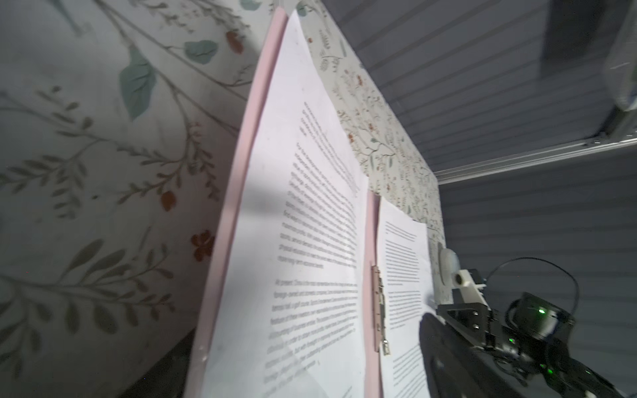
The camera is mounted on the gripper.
Depth of the spot at column 216, row 18 from the viewer? Answer in millimetres.
About 170mm

How much more distant than the spot at column 337, row 205 is the spot at column 395, row 32? Answer in millimetres.
About 179mm

I'm wondering how far the spot at column 396, row 175 is from the spot at column 467, row 239. Answer in millimetres.
About 537mm

Range to the spot at column 396, row 175? Answer in millimetres.
About 462mm

